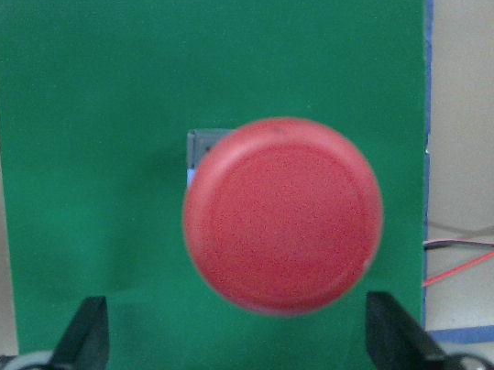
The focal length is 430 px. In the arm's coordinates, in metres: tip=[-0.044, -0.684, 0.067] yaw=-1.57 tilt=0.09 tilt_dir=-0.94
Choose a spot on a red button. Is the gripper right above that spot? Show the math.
Red button: at (283, 201)
Where the gripper would land: (233, 303)
Error right in the image ≈ 0.012 m
Error up in the image ≈ 0.044 m
Image right, in the arm's axes = (cos(yaw), sin(yaw)) = (cos(-1.57), sin(-1.57)) = (0.001, -1.000)
Image up, in the arm's axes = (-sin(yaw), cos(yaw)) = (1.000, 0.001)
Move = error right × image right + error up × image up = 0.012 × (0.001, -1.000) + 0.044 × (1.000, 0.001) = (0.044, -0.012) m
Target = tip + move = (-0.044, -0.684) + (0.044, -0.012) = (0.000, -0.696) m
Distance to move = √(0.044² + (-0.012)²) = 0.046 m
Lined up (within 0.02 m)? 0.046 ≥ 0.02, so no
